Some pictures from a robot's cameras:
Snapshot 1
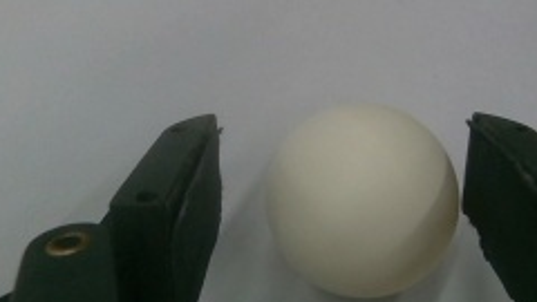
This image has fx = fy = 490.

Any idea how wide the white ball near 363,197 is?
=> 3.5cm
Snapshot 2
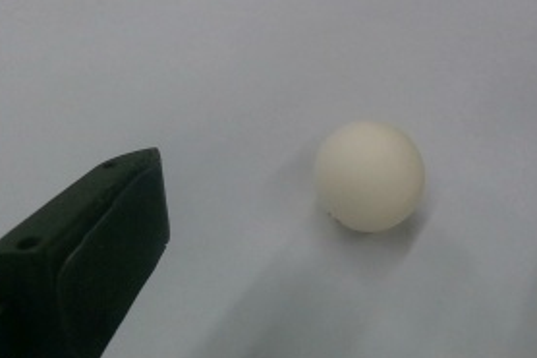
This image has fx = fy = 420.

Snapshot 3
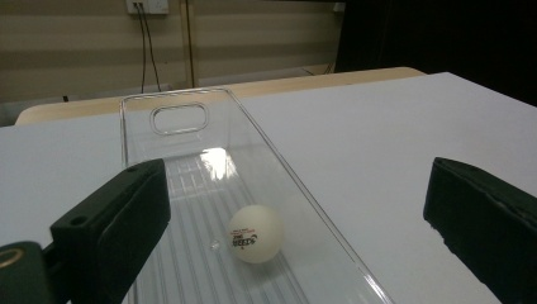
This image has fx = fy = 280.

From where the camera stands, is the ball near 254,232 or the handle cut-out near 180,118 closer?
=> the ball
